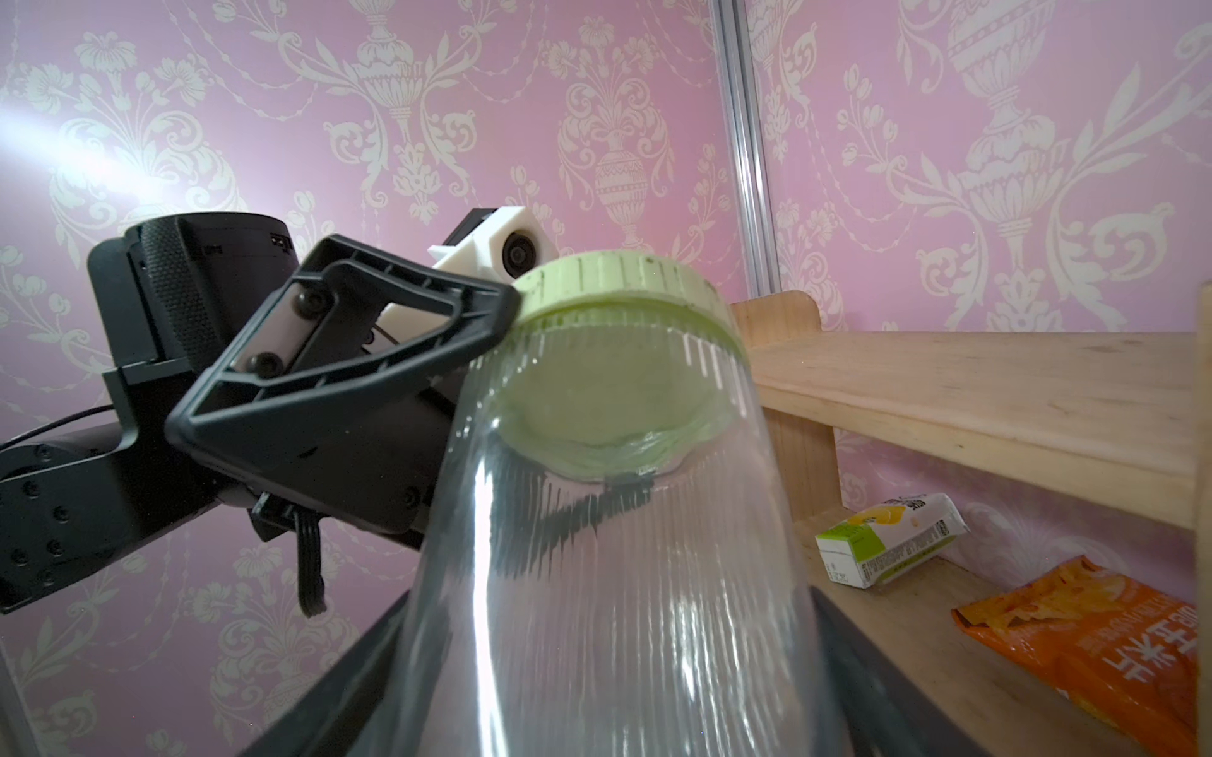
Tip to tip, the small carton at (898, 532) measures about one hundred forty-seven millimetres.
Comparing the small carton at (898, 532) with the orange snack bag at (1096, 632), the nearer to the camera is the orange snack bag.
